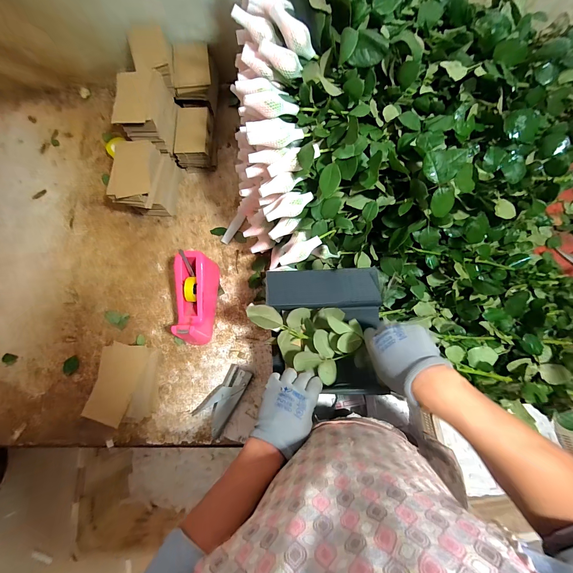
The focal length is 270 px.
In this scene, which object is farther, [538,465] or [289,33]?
[289,33]

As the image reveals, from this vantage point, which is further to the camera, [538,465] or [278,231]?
[278,231]

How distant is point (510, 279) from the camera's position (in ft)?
1.947

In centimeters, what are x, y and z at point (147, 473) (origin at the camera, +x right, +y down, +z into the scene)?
(-59.5, 80.4, 116.4)

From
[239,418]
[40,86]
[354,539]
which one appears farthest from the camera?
[40,86]

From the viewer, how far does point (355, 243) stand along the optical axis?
1.557 ft

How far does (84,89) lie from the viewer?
83.9 centimetres

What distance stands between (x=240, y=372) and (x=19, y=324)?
55.1cm

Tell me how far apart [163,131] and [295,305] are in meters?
0.536

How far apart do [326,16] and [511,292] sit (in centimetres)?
68.5

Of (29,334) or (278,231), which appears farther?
(29,334)

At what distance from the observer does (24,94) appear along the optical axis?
2.746 feet

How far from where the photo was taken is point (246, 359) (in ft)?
2.079

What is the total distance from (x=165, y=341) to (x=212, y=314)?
0.126m

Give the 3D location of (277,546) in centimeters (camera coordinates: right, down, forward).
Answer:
(-0.7, 20.3, 21.2)

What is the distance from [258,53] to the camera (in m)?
0.418

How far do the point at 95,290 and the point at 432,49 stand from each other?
860 mm

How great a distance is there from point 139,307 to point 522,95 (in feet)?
2.997

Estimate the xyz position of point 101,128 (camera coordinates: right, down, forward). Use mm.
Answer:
(-545, -466, 801)

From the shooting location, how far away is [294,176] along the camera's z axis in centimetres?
43.4

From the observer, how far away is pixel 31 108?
824 millimetres

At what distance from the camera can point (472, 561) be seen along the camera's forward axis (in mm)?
182

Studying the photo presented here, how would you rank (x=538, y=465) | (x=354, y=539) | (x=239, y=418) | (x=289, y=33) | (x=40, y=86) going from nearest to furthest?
(x=354, y=539) → (x=538, y=465) → (x=289, y=33) → (x=239, y=418) → (x=40, y=86)
